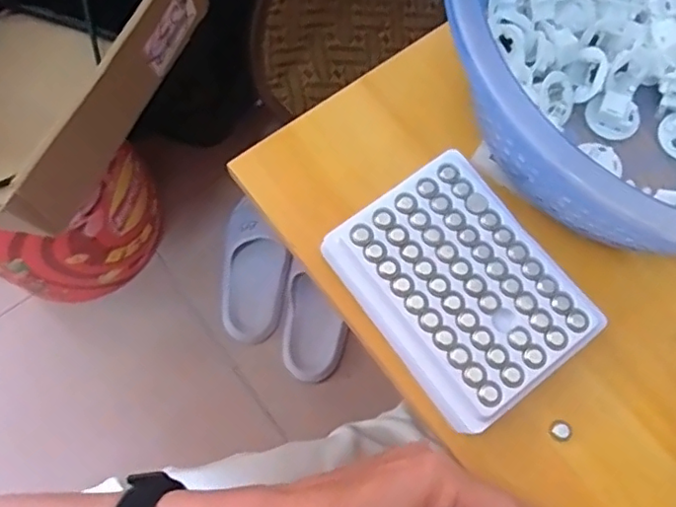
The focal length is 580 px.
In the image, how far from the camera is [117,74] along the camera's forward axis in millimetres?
465

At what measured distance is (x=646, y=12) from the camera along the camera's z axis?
14.71 inches

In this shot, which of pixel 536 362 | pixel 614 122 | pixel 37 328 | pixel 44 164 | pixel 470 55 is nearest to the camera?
pixel 470 55

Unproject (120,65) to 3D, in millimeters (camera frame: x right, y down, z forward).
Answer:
(-173, -150, 463)

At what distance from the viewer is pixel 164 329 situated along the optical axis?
2.888 ft

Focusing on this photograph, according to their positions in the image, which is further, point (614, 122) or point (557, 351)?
point (614, 122)

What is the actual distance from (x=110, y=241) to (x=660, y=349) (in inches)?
24.14

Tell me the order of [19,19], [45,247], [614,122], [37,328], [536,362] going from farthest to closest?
[37,328] > [45,247] > [19,19] > [614,122] > [536,362]

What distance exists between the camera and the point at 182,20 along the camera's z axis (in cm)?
53.4

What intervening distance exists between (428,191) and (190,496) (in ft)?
0.647

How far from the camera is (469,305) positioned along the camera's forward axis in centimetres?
30.3

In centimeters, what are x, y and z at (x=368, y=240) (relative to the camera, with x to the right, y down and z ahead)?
(1.6, -0.7, 31.1)

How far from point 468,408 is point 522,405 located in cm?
4.5

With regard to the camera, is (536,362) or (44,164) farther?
(44,164)

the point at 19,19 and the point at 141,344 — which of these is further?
the point at 141,344

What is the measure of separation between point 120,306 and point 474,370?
0.691 m

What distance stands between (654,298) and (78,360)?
76.9 centimetres

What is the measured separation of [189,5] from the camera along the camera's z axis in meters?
0.539

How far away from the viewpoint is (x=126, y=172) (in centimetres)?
70.3

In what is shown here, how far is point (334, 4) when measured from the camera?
0.761 meters

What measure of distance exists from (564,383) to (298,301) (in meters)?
0.520

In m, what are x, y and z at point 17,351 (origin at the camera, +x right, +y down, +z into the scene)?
(-0.453, 0.139, 0.822)

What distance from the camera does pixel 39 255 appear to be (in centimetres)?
65.2
